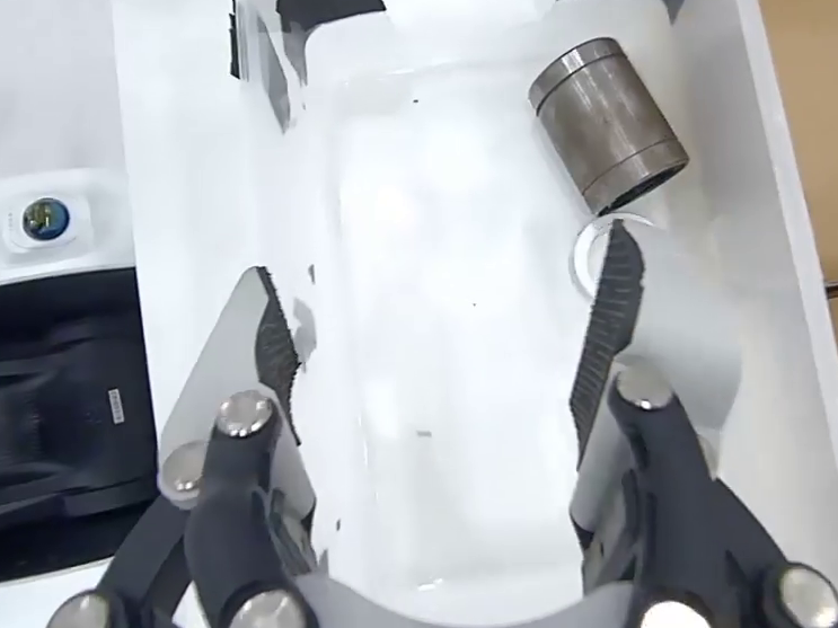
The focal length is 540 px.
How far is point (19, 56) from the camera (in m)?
0.999
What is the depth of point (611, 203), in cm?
27.5
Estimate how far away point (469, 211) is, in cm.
28.6
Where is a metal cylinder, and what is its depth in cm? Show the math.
Position in the image: (591, 102)
Endpoints: (558, 150), (651, 96)
Span in the image = sqrt((651 - 558)^2 + (150 - 96)^2) = 108 px
Real span: about 4.9 cm
Distance from the camera = focal length * real span / span in the image = 540 * 4.9 / 108 = 24.5 cm
